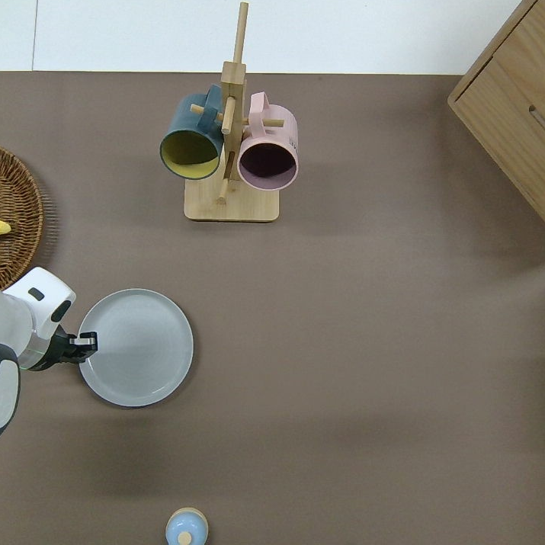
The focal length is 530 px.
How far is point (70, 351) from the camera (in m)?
0.741
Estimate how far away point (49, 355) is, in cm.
68.1
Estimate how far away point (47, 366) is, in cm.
69.6
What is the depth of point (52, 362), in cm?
69.8
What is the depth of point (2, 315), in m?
0.559
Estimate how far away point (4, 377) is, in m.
0.539
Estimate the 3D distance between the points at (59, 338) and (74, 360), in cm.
13.4
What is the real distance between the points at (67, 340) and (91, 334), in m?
0.043
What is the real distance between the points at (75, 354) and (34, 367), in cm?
10.1
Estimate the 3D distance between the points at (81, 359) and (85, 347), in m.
0.075
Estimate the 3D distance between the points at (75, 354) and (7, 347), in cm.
22.4
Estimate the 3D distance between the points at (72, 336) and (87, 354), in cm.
5.6
